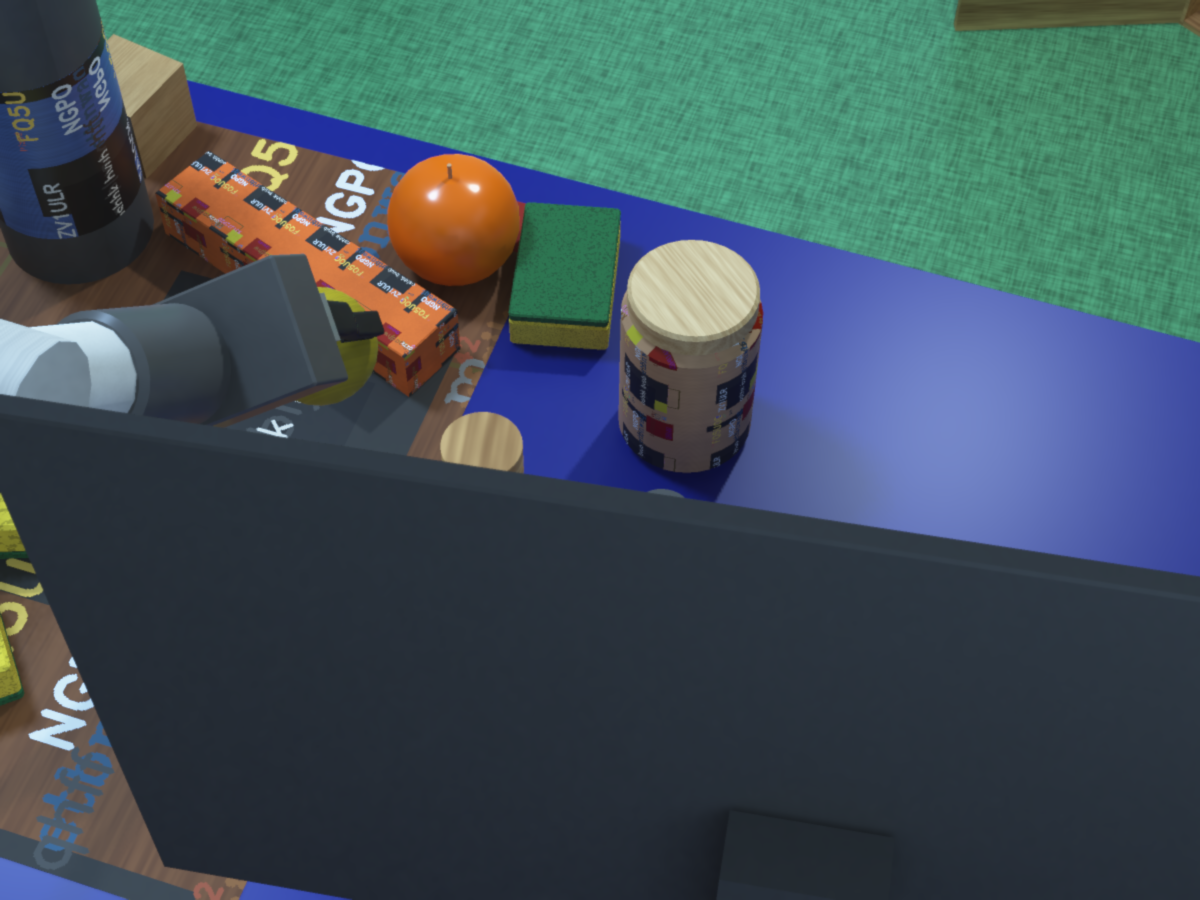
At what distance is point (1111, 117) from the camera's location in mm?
2442

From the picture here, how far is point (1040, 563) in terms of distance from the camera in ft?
1.654

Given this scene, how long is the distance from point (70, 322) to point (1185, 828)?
451 mm

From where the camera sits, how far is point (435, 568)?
0.554 metres

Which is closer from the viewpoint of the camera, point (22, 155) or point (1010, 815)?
point (1010, 815)

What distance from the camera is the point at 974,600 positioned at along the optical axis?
0.517m

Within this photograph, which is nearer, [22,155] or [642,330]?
[642,330]

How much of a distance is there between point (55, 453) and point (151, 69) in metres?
0.682

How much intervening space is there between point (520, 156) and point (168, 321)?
1.651 m

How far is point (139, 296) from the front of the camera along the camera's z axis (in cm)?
113.5

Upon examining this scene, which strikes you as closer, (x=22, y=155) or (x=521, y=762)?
(x=521, y=762)

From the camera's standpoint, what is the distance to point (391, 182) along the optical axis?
1189 millimetres

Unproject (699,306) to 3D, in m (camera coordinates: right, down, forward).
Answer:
(0.050, -0.073, 0.980)

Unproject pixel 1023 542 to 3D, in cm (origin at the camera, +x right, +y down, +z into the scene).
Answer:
(22.8, 5.0, 103.9)

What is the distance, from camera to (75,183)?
1.077 meters

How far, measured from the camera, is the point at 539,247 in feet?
3.683

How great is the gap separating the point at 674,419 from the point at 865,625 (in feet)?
1.599
